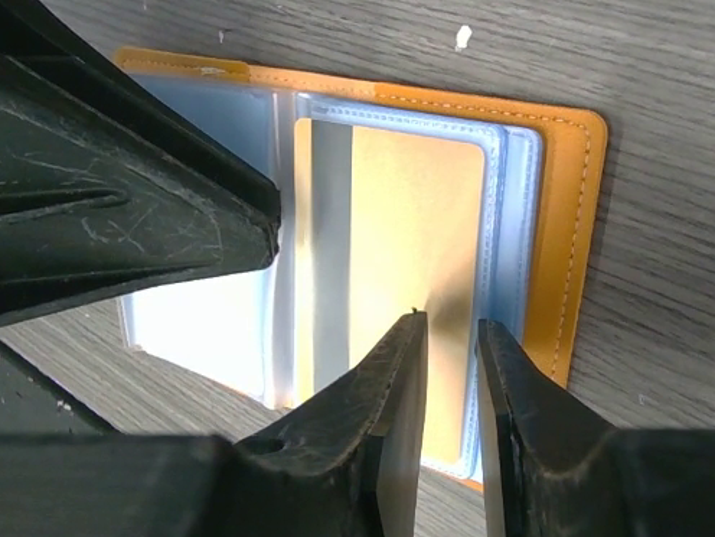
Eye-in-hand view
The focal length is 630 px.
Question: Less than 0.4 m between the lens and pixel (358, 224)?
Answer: Yes

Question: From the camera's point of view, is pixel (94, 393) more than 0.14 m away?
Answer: Yes

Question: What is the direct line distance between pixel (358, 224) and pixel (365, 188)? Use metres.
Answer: 0.010 m

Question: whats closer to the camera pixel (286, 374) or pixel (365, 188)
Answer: Pixel (365, 188)

